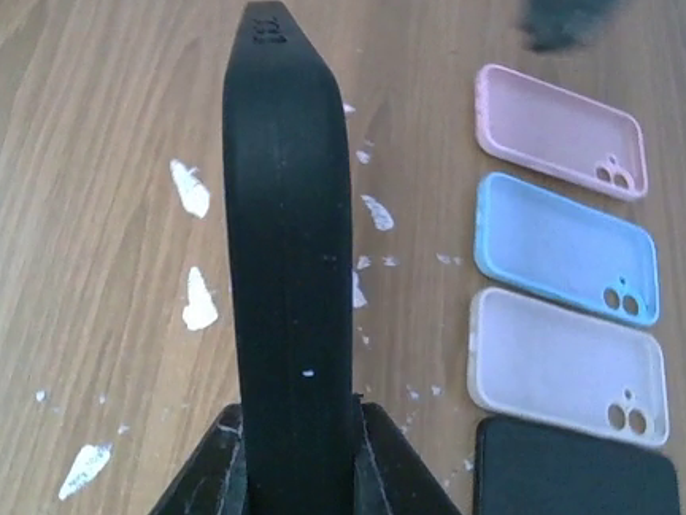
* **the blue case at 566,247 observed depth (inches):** 18
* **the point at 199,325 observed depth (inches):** 13
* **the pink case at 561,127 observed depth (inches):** 19
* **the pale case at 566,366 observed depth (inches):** 16
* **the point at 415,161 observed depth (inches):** 17
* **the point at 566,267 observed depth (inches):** 17
